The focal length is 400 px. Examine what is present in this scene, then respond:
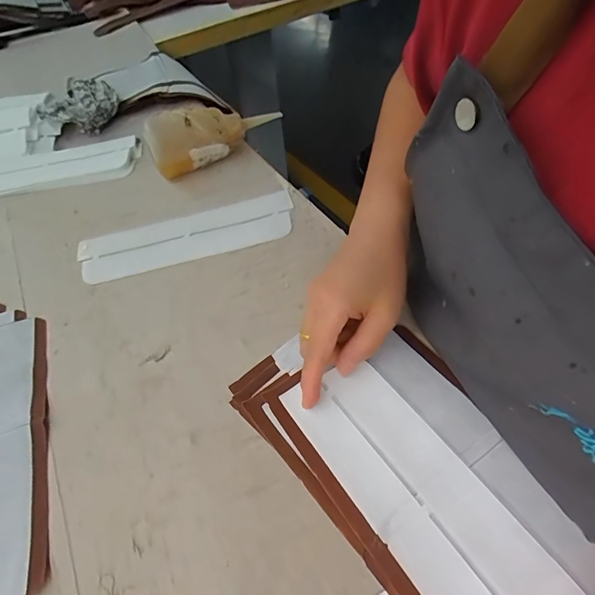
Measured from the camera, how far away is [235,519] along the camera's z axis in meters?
0.252

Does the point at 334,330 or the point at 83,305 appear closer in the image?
the point at 334,330

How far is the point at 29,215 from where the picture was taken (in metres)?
0.464

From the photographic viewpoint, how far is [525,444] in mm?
231

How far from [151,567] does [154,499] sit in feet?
0.127

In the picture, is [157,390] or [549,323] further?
[157,390]

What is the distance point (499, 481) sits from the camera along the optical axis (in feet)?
0.810

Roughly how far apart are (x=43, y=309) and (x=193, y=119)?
0.255m

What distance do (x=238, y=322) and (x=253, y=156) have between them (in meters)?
0.246

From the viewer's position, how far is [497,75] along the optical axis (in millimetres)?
185

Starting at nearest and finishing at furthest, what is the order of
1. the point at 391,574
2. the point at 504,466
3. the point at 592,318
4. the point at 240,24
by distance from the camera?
the point at 592,318
the point at 391,574
the point at 504,466
the point at 240,24

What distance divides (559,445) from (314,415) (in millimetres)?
145

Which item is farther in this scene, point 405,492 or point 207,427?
point 207,427

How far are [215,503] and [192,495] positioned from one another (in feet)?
0.056

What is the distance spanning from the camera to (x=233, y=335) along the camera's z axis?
0.337 m

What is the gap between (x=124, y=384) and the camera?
0.320 metres

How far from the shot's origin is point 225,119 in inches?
18.51

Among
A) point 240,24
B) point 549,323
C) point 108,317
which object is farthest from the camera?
point 240,24

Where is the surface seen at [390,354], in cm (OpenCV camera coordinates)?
(7.0, 4.3, 30.3)

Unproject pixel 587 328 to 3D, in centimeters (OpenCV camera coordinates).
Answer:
(11.7, 1.3, 16.3)

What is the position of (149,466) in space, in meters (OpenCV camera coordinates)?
(-0.105, 0.119, 0.279)

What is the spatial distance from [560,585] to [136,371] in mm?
307

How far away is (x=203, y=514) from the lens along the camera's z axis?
10.09 inches
